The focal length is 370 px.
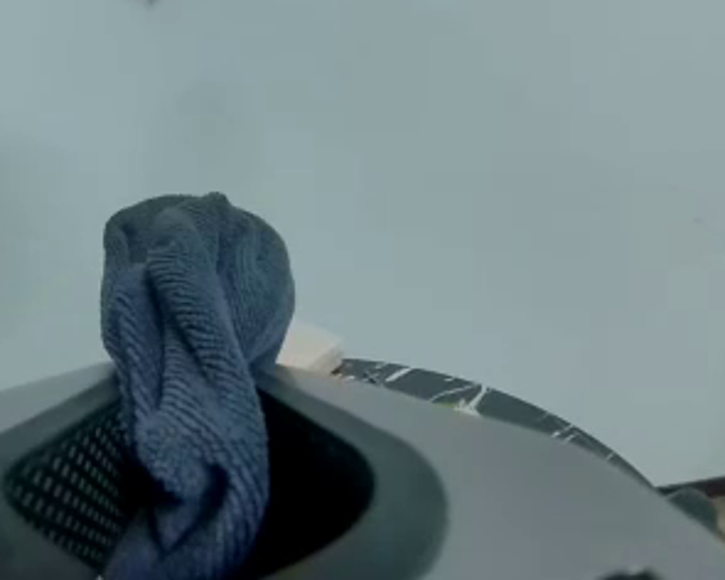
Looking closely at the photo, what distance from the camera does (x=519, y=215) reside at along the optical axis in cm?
92.1

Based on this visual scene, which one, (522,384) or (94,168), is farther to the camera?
(522,384)

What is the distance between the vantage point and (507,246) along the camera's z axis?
0.94 meters

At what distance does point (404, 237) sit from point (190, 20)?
862mm

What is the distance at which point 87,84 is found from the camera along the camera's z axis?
66.1 centimetres

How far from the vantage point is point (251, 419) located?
0.09 metres

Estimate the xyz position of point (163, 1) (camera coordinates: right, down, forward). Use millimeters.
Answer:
(-538, -876, 796)

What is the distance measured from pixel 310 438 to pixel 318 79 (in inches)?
37.45

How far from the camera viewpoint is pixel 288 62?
84.8 centimetres

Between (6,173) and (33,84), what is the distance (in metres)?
0.22

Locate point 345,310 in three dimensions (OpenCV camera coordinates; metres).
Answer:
(-0.043, 0.054, 1.024)

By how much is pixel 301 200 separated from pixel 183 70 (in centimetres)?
52.7

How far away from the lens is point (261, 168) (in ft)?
3.06

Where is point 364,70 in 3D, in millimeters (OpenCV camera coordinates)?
(40, -524, 844)

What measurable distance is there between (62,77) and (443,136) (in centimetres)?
94.3

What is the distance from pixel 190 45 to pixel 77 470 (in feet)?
3.74

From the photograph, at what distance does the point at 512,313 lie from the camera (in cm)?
97.9

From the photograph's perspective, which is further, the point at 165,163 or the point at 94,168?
the point at 165,163

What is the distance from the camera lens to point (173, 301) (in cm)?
8.2

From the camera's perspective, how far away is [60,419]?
0.208 ft
